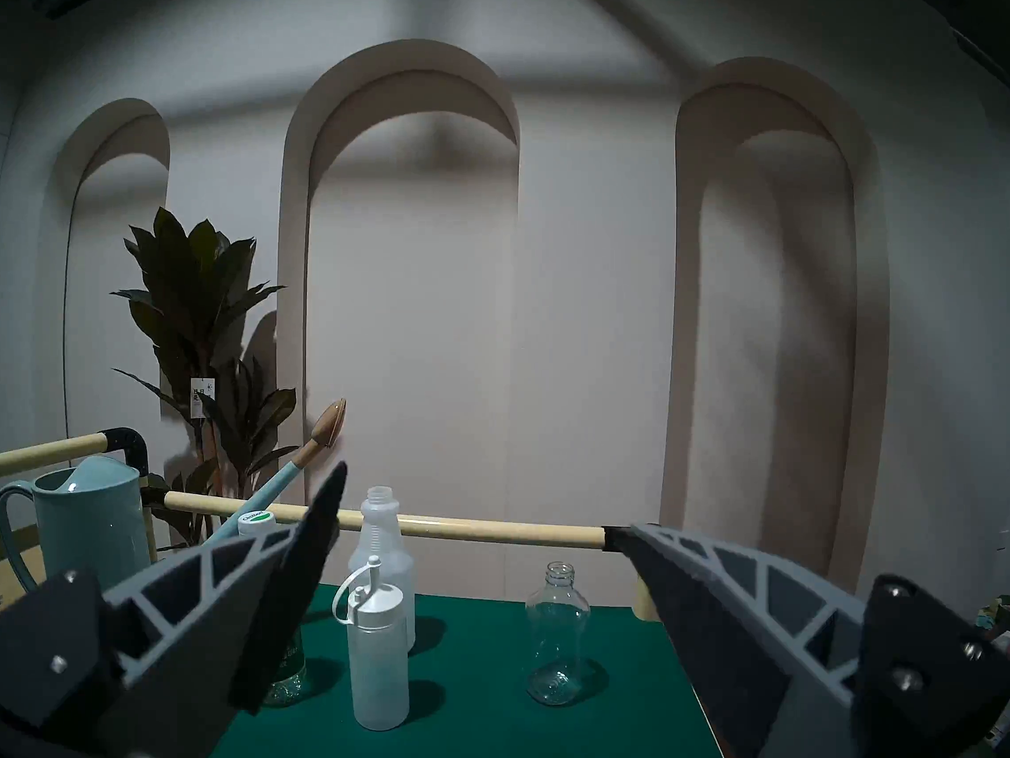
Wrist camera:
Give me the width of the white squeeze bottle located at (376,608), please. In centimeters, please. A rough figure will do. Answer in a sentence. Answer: The white squeeze bottle located at (376,608) measures 5 cm across.
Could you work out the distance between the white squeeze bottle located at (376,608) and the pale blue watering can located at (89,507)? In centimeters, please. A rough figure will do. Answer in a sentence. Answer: Between the white squeeze bottle located at (376,608) and the pale blue watering can located at (89,507), the distance is 29 cm.
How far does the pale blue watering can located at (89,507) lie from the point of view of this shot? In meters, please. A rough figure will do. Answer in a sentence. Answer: The pale blue watering can located at (89,507) lies at roughly 0.35 m from the camera.
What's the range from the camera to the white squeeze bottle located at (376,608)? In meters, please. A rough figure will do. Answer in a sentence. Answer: Along the camera's viewing axis, the white squeeze bottle located at (376,608) is 0.35 m out.
